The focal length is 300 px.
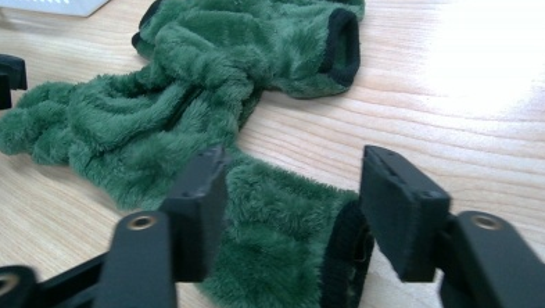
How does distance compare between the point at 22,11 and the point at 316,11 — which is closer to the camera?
the point at 316,11

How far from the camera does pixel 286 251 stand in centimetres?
11.5

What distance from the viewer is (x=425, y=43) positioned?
19.8cm

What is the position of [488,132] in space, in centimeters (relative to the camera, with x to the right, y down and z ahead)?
(10.8, -1.1, 15.0)

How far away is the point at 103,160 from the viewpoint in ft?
0.54

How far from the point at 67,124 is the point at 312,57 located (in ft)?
0.50

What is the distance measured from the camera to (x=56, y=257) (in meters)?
0.15

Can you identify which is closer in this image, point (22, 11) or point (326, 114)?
point (326, 114)

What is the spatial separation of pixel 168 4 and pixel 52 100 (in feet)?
0.37

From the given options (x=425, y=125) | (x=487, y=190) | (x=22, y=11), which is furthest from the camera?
(x=22, y=11)

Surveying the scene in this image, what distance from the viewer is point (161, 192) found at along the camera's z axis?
0.15 meters

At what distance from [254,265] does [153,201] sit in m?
0.06

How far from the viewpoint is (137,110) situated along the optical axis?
0.18 m

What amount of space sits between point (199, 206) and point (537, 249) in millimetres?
130

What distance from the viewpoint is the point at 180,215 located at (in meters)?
0.07

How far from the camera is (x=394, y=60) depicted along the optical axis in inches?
7.63

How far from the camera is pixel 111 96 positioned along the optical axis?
184 mm

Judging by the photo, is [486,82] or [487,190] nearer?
[487,190]

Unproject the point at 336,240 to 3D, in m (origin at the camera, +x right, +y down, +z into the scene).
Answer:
(0.024, 0.032, 0.112)

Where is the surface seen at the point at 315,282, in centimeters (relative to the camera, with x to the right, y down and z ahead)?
(1.4, 4.3, 10.0)

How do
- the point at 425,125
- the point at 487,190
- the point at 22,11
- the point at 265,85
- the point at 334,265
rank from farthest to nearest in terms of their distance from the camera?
the point at 22,11 > the point at 265,85 > the point at 425,125 > the point at 487,190 > the point at 334,265

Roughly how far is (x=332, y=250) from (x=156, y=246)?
71 mm

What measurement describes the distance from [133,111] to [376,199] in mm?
148
